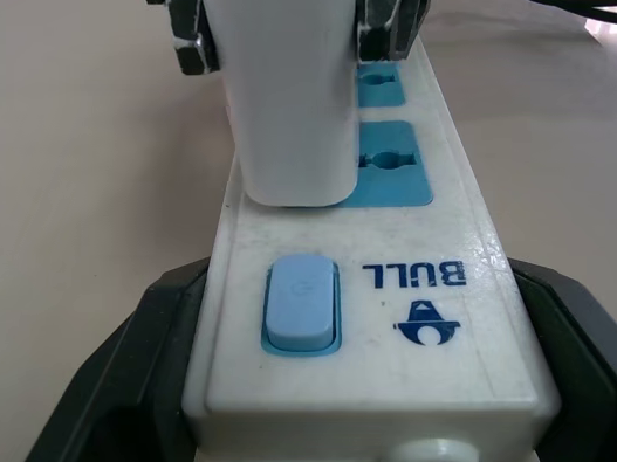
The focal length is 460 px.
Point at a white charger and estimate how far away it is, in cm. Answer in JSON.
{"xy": [283, 85], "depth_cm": 7.4}
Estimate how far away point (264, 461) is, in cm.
7.8
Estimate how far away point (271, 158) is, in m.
0.09
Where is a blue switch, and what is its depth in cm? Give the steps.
Position in the image: (302, 303)
Opposite edges: (265, 304), (337, 304)
Size in the image = 337 - 265 = 72 px
Real size ≈ 1.2 cm
Depth = focal length * real size / size in the image = 460 * 1.2 / 72 = 7.7 cm
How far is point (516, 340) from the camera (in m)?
0.07
